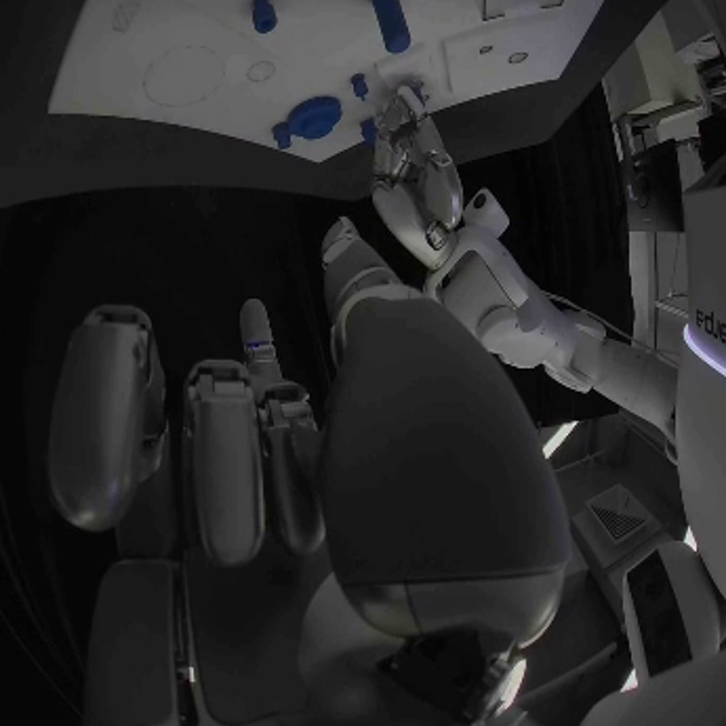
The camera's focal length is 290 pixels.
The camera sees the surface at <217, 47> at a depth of 5 inches.
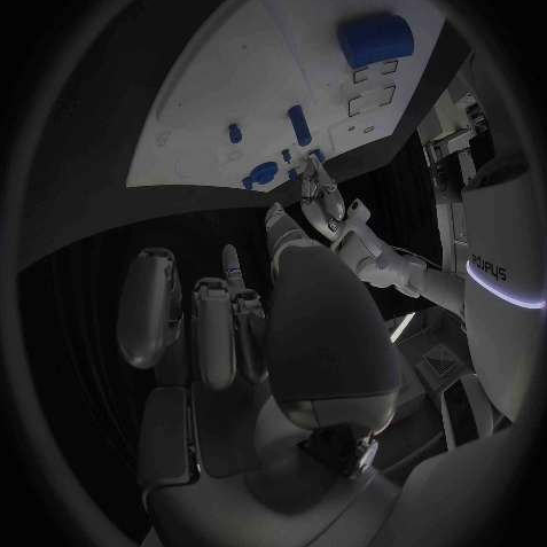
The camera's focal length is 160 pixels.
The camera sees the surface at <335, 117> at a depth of 7 inches.
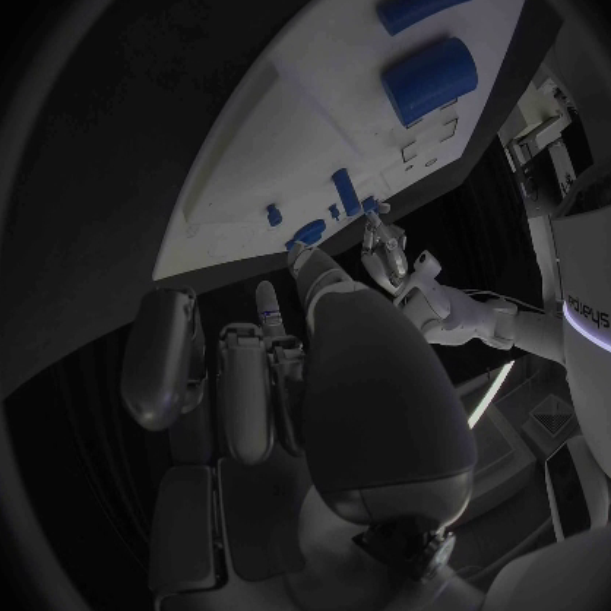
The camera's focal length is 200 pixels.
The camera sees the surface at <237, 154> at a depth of 4 inches.
